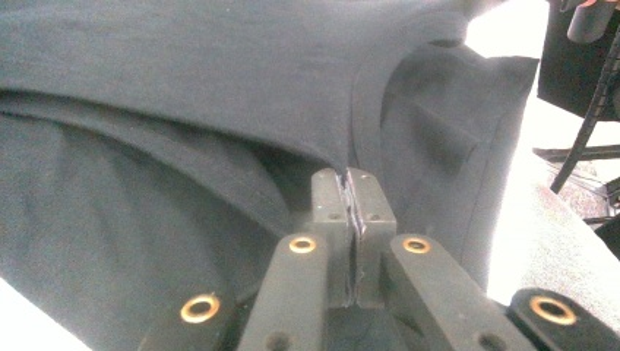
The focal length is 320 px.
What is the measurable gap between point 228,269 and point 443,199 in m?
0.14

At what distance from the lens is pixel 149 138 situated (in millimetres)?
137

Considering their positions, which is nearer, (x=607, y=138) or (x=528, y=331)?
(x=528, y=331)

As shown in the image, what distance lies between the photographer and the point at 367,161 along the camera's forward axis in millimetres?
148

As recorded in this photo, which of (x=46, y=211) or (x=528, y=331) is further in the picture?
(x=46, y=211)

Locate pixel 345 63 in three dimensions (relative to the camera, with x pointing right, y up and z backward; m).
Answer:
(0.021, 0.062, -0.176)

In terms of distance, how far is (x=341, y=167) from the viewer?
0.433 feet

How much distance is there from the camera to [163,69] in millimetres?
162

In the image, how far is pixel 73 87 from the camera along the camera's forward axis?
0.14m

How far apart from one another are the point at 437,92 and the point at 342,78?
0.346 ft

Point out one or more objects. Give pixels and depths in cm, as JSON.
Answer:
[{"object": "garment", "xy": [221, 95], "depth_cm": 15.6}]

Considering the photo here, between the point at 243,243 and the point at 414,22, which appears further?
the point at 414,22

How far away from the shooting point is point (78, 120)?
138 millimetres

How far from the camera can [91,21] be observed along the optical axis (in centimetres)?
17.9

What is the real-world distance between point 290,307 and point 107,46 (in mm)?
179

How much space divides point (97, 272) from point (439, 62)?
0.868ft

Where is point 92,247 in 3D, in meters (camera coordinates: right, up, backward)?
(-0.081, -0.028, -0.118)

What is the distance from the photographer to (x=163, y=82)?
6.10 inches
